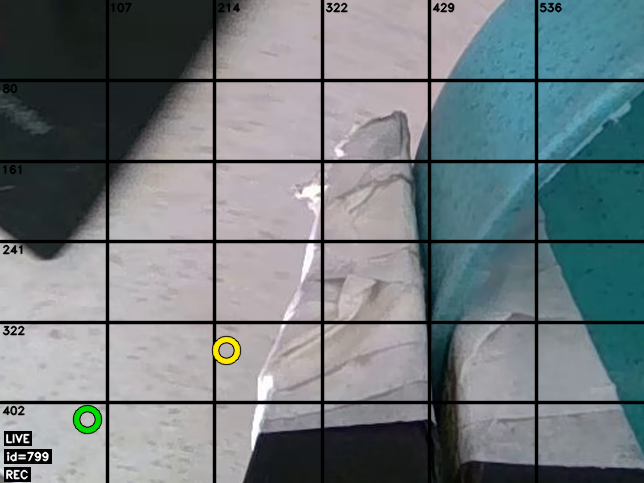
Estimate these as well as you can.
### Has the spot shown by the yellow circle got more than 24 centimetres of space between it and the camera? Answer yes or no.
Yes.

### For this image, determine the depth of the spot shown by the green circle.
It's 33.3 centimetres away.

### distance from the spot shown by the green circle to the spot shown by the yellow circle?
6.6 centimetres

